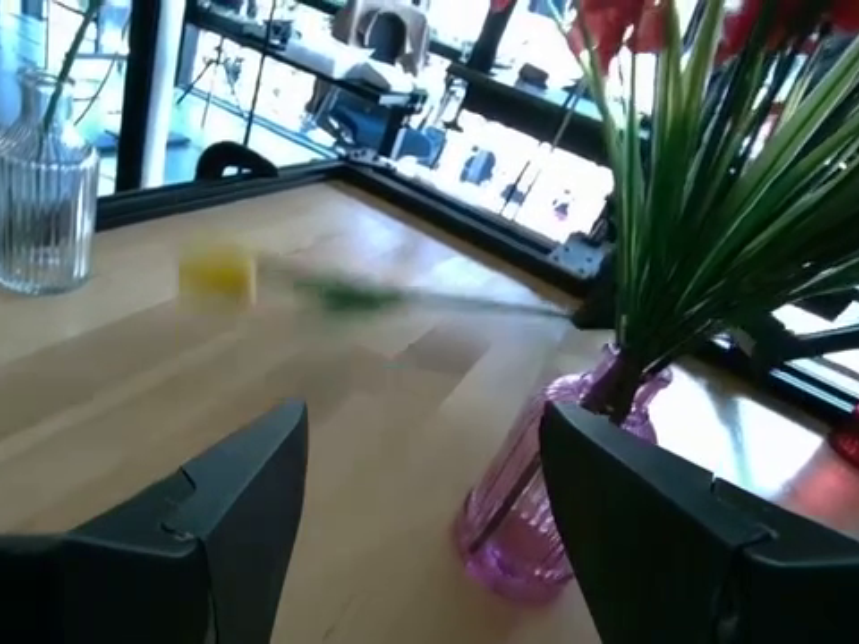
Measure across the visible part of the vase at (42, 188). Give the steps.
Actual size ≈ 13.3 cm
Opposite edges: (42, 72), (42, 294)
Apparent size = 294 − 72 = 222 px
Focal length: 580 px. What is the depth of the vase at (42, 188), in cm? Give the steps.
Depth = focal length × actual size ÷ apparent size = 580 × 13.3 ÷ 222 = 34.7 cm
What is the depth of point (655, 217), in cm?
20.9
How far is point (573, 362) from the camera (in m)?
0.523
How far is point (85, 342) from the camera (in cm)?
34.5
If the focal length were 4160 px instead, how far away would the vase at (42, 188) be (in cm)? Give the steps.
Depth = focal length × actual size ÷ apparent size = 4160 × 13.3 ÷ 222 = 249.2 cm
